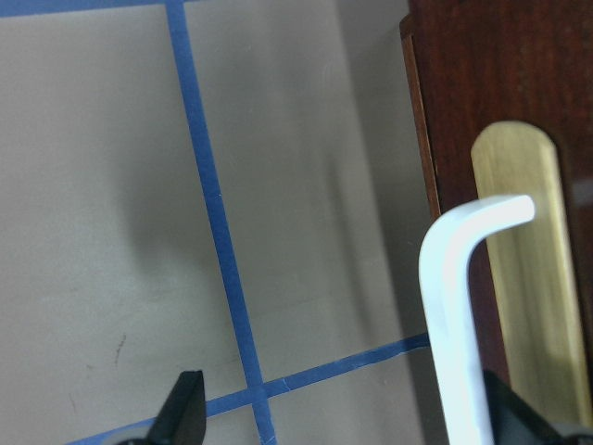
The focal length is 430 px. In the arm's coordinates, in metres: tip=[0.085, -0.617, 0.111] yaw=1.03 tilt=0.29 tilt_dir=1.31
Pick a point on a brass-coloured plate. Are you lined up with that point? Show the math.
Brass-coloured plate: pixel (513, 153)
Where the gripper would land: (270, 311)
Error right in the image ~ 0.056 m
Error up in the image ~ 0.080 m
Image right, in the arm's axes = (cos(yaw), sin(yaw)) = (cos(1.03), sin(1.03)) = (0.515, 0.857)
Image up, in the arm's axes = (-sin(yaw), cos(yaw)) = (-0.857, 0.515)
Move = error right * image right + error up * image up = 0.056 * (0.515, 0.857) + 0.080 * (-0.857, 0.515) = (-0.040, 0.089) m
Goal = tip + move = (0.085, -0.617) + (-0.040, 0.089) = (0.045, -0.528) m
Distance to move = sqrt((-0.040)**2 + 0.089**2) = 0.098 m
Lined up (within 0.02 m)? 0.098 >= 0.02, so no
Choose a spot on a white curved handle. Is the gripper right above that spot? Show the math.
White curved handle: pixel (456, 234)
Where the gripper would land: (270, 311)
Error right in the image ~ 0.029 m
Error up in the image ~ 0.054 m
Image right, in the arm's axes = (cos(yaw), sin(yaw)) = (cos(1.03), sin(1.03)) = (0.515, 0.857)
Image up, in the arm's axes = (-sin(yaw), cos(yaw)) = (-0.857, 0.515)
Move = error right * image right + error up * image up = 0.029 * (0.515, 0.857) + 0.054 * (-0.857, 0.515) = (-0.031, 0.053) m
Goal = tip + move = (0.085, -0.617) + (-0.031, 0.053) = (0.054, -0.564) m
Distance to move = sqrt((-0.031)**2 + 0.053**2) = 0.061 m
Lined up (within 0.02 m)? 0.061 >= 0.02, so no
